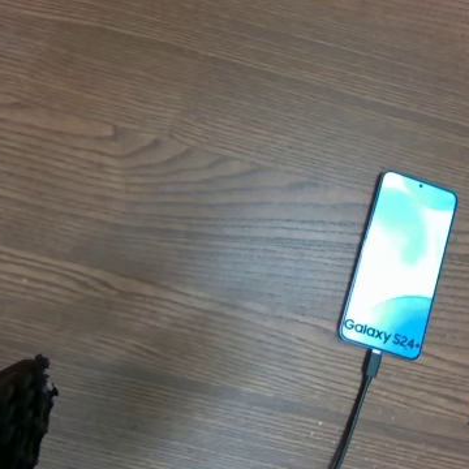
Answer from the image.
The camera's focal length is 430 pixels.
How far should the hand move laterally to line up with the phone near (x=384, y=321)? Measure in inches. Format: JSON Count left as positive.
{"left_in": -4.6}

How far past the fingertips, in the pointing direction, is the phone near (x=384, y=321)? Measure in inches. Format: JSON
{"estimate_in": 8.9}

